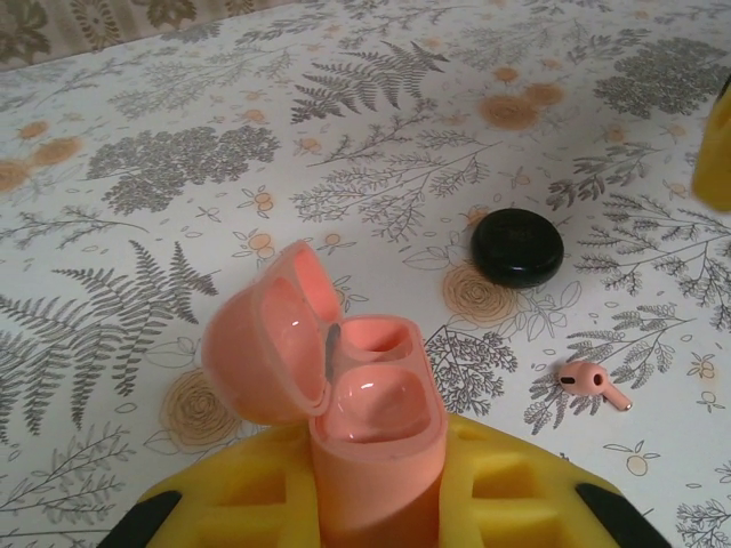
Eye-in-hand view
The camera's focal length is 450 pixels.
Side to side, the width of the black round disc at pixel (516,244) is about 48 millimetres.
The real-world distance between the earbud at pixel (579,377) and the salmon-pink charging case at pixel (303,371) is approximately 163 millimetres.
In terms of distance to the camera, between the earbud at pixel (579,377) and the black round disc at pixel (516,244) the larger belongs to the black round disc.
